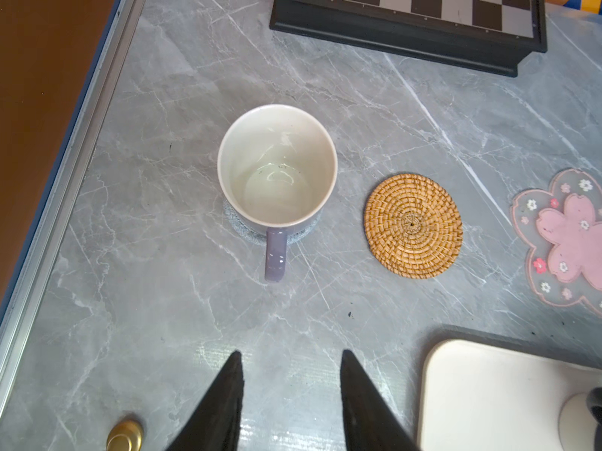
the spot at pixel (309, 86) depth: 0.299 m
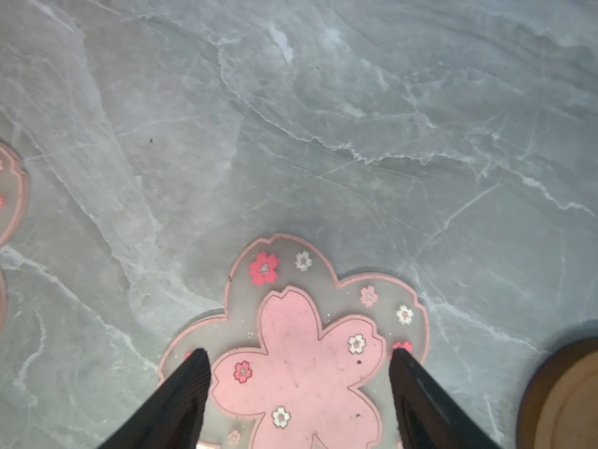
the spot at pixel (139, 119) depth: 0.146 m
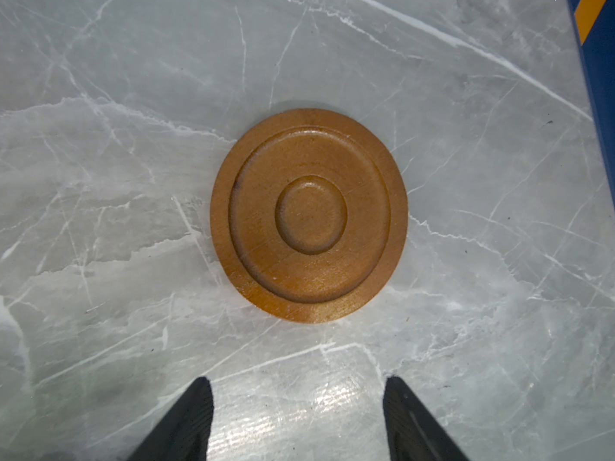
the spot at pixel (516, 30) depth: 0.195 m
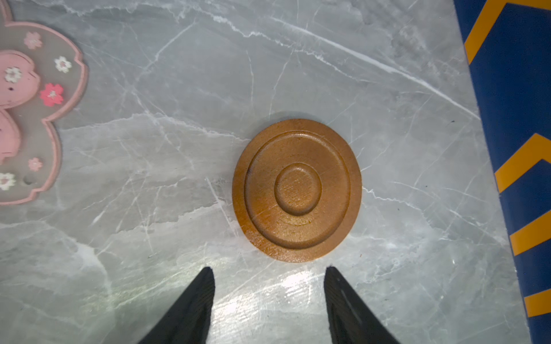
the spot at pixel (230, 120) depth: 0.160 m
